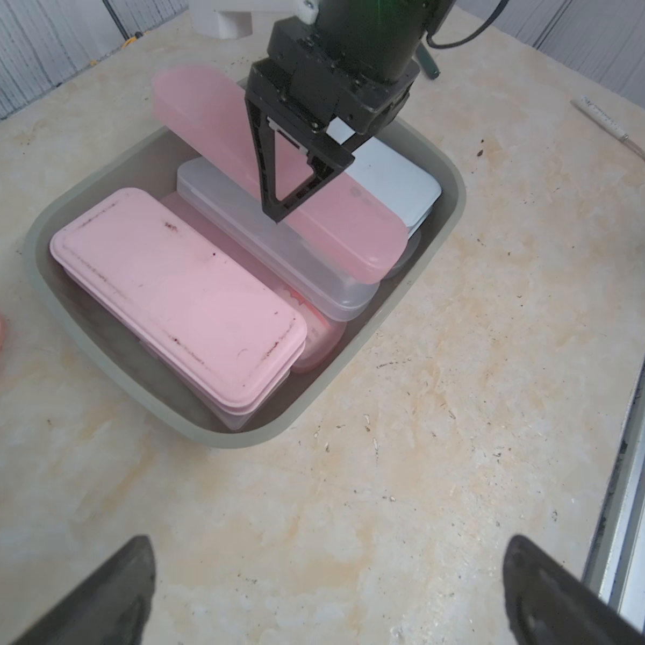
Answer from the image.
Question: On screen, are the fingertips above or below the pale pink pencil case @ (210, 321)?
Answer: The fingertips appear below the pale pink pencil case @ (210, 321) in the frame.

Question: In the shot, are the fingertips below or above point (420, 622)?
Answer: In the shot, the fingertips are above point (420, 622).

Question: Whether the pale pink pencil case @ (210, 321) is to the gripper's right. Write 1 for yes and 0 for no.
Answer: 0

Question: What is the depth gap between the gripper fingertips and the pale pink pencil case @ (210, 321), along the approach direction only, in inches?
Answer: Something like 7 in.

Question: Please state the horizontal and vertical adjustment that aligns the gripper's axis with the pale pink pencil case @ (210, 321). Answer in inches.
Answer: Go 3 in left and 1 in down.

